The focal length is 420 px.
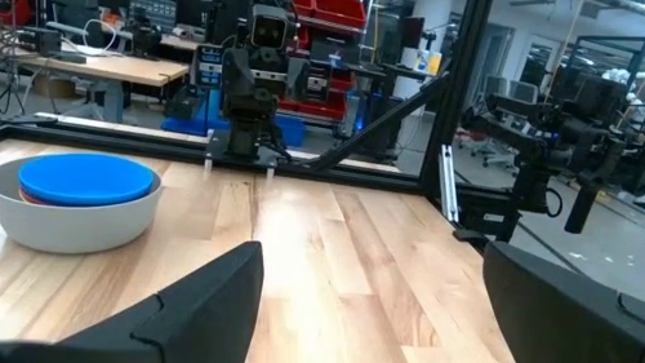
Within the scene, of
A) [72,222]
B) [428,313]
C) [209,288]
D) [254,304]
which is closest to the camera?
[209,288]

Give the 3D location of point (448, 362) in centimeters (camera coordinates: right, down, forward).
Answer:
(11.5, 16.5, 37.1)

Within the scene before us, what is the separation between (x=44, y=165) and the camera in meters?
0.447

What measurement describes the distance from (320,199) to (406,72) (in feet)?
11.679

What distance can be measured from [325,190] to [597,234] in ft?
13.179

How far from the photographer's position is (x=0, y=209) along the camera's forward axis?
15.29 inches

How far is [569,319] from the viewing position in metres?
0.071

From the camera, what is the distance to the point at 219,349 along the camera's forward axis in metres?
0.079

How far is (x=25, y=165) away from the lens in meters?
0.427

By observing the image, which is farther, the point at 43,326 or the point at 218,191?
the point at 218,191

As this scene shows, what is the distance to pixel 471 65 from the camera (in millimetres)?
744

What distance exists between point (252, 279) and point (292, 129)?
159.62 inches

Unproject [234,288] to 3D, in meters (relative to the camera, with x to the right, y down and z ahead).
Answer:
(-0.018, 0.022, 0.084)

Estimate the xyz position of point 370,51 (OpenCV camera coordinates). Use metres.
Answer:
(0.497, -1.328, 4.271)

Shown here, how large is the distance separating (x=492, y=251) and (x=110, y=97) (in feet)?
8.141

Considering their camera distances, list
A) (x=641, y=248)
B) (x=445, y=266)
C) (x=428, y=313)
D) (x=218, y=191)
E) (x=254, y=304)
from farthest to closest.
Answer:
(x=641, y=248)
(x=218, y=191)
(x=445, y=266)
(x=428, y=313)
(x=254, y=304)

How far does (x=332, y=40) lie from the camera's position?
4.312m

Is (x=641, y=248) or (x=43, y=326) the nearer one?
(x=43, y=326)

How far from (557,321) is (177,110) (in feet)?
8.072

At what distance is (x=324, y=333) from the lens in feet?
1.222

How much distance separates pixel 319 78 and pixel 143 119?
2.970 meters

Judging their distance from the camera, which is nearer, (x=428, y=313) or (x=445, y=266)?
(x=428, y=313)

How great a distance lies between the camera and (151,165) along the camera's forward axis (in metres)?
0.683
